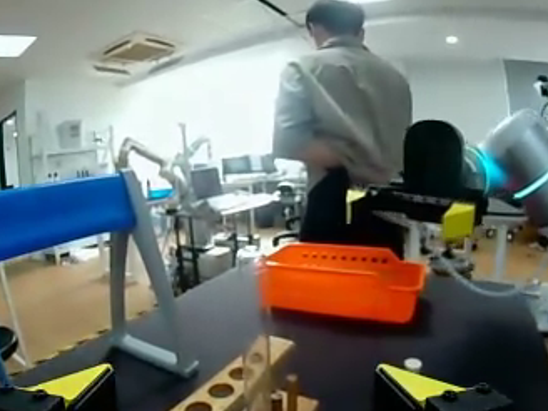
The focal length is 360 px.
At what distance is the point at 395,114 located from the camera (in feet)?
3.27

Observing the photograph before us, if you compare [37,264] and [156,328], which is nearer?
[156,328]

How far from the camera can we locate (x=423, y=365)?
413mm

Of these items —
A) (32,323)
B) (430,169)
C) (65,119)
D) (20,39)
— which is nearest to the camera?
(430,169)

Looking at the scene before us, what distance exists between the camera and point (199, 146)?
11.913 ft

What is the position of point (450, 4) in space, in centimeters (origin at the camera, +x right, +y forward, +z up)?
(185.7, 293.2, 212.4)

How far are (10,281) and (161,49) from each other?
3.37m

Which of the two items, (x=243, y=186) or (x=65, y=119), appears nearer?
(x=65, y=119)

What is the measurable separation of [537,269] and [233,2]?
12.851 ft

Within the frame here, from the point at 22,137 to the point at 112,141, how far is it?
138.8cm

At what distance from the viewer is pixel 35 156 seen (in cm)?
394.2

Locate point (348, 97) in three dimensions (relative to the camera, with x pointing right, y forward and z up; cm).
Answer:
(20.8, 94.2, 30.0)

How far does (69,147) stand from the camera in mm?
4231

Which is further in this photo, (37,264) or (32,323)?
(37,264)

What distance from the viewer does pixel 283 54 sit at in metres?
4.56

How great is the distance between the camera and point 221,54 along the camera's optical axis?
432.2 centimetres

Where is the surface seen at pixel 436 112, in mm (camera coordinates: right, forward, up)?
(2387, 4700, 1390)

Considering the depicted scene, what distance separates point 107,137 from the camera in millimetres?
4823

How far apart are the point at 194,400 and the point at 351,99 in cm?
87.4

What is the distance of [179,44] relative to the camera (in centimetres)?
400.6

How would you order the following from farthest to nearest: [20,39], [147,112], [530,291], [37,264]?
1. [147,112]
2. [37,264]
3. [20,39]
4. [530,291]

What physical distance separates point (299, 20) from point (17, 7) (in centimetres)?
290.9

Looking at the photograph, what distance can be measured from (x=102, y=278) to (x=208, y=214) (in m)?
1.91
